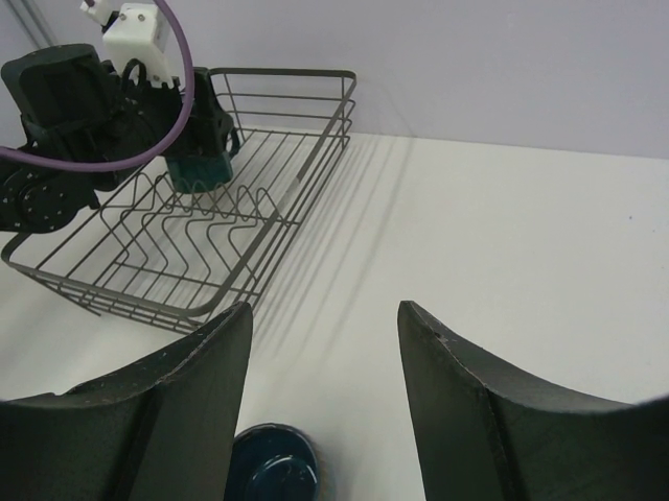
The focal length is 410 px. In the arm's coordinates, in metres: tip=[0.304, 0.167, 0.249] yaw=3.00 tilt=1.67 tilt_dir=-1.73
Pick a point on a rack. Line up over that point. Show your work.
Rack: at (163, 256)
Spot straight below the gripper: (367, 494)
Error right in the image ≈ -0.231 m
Error up in the image ≈ 0.264 m
Image right, in the arm's axes = (cos(yaw), sin(yaw)) = (cos(3.00), sin(3.00)) = (-0.990, 0.141)
Image up, in the arm's axes = (-sin(yaw), cos(yaw)) = (-0.141, -0.990)
Move = error right · image right + error up · image up = -0.231 · (-0.990, 0.141) + 0.264 · (-0.141, -0.990) = (0.191, -0.294) m
Target = tip + move = (0.304, 0.167) + (0.191, -0.294) = (0.495, -0.127) m
Distance to move = √(0.191² + (-0.294)²) = 0.351 m
Already lined up (within 0.02 m)? 0.351 ≥ 0.02, so no
